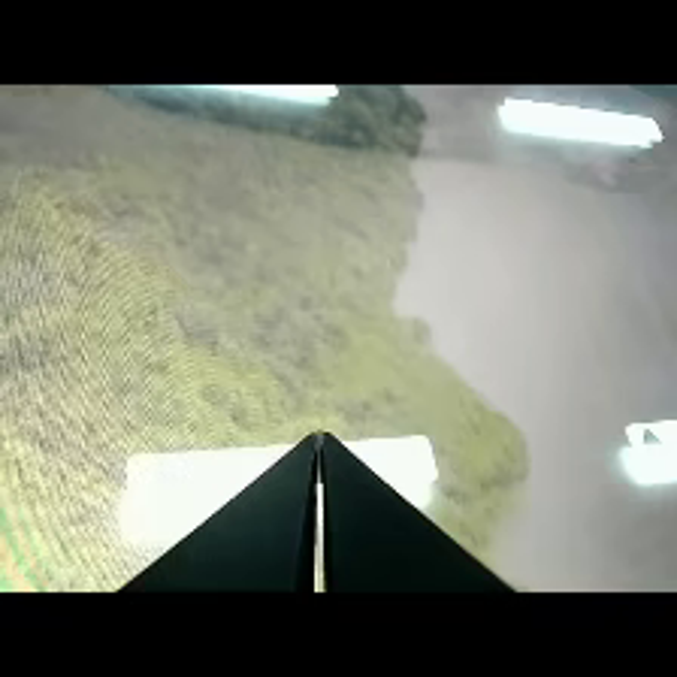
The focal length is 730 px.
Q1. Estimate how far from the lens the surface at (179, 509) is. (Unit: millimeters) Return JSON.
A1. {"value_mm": 248}

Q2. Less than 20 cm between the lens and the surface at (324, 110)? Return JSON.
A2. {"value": false}

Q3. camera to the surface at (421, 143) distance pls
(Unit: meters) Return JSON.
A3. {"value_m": 0.370}

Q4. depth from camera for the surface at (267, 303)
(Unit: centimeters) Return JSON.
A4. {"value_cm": 29.6}

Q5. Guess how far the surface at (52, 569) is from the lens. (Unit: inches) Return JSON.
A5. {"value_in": 8.9}

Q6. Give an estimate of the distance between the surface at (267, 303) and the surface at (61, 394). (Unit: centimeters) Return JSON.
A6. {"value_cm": 8.9}

